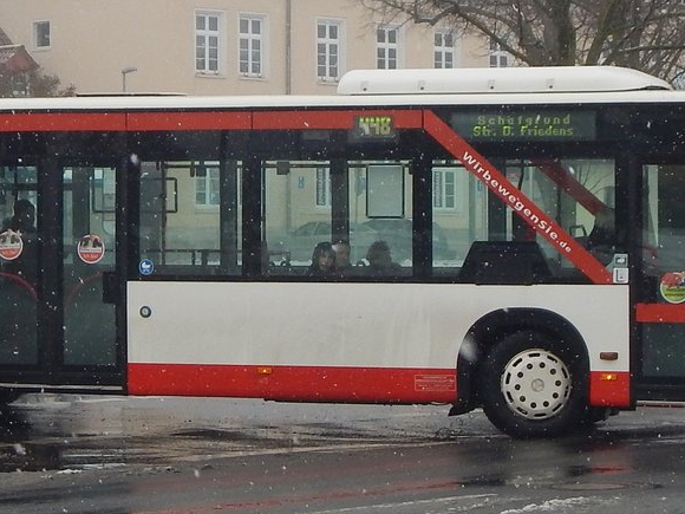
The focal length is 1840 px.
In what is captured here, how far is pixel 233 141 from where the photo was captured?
1582 centimetres

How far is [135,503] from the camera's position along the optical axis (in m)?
11.8

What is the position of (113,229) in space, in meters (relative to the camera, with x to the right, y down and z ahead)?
(-1.99, -0.24, 15.92)

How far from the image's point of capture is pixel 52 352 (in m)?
15.9

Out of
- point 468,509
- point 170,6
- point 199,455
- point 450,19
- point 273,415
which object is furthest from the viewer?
point 170,6

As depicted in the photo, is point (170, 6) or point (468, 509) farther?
point (170, 6)

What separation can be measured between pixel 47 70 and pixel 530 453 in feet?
177

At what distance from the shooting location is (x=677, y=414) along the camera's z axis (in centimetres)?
1838

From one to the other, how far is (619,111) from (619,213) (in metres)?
0.84

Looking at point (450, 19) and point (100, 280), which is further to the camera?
point (450, 19)

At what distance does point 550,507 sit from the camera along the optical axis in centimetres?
1156

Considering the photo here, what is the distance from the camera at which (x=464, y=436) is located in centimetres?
1591

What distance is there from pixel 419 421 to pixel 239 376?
8.38 ft

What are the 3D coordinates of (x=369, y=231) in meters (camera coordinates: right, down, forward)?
(0.22, -0.22, 15.50)

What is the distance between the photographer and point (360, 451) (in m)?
14.8

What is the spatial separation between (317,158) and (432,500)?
4556 millimetres

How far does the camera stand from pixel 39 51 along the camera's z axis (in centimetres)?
6667

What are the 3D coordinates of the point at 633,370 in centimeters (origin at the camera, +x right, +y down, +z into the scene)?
(235, 92, 1506)

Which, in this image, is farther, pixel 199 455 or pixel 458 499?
pixel 199 455

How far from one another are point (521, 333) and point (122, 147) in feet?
12.5

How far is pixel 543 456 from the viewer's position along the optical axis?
46.5 feet

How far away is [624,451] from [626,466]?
3.19 ft

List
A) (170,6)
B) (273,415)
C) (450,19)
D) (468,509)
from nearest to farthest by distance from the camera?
1. (468,509)
2. (273,415)
3. (450,19)
4. (170,6)
